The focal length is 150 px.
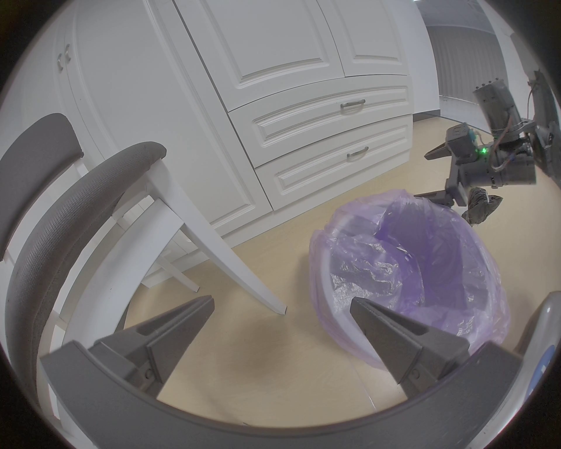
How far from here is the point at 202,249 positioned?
0.183m

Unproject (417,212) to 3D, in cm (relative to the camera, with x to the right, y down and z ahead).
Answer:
(19.7, -1.9, 17.0)

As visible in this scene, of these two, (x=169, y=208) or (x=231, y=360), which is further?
(x=231, y=360)

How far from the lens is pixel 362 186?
2.068ft

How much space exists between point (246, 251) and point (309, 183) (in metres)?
0.357

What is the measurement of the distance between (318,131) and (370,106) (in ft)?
0.823

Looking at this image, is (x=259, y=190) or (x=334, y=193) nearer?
(x=259, y=190)

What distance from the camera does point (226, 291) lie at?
48.1 centimetres

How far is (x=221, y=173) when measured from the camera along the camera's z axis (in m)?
0.436

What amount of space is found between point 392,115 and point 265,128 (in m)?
0.546

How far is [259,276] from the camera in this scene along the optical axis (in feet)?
1.598

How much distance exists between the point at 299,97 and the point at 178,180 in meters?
0.441

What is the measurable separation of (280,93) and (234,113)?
0.141 metres

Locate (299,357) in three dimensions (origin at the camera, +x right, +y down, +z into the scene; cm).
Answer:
(4.5, 30.6, 27.8)

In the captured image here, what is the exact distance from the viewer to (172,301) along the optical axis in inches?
20.24

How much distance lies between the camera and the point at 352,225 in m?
0.196

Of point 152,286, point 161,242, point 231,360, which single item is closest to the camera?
point 161,242

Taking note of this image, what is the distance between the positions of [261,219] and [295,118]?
0.374m

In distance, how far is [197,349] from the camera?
34.9 cm

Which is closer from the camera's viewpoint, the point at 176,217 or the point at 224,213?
the point at 176,217

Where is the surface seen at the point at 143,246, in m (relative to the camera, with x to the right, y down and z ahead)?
(-0.123, 0.020, 0.108)

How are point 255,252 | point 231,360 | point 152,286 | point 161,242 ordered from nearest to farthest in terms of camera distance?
point 161,242 → point 231,360 → point 255,252 → point 152,286

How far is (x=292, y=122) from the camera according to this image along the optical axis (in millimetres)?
401
